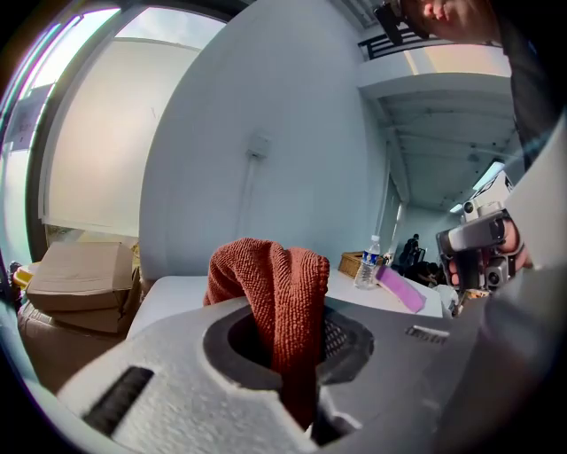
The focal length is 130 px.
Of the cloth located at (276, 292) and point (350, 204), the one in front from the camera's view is the cloth located at (276, 292).
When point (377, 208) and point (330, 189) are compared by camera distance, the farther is point (377, 208).
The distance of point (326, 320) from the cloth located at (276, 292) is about 0.04 m.
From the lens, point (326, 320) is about 0.07 m away.
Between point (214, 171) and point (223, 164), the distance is 0.04 m.
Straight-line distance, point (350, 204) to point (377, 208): 0.79 m.
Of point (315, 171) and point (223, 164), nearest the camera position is point (223, 164).
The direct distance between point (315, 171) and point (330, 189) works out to 0.17 m.
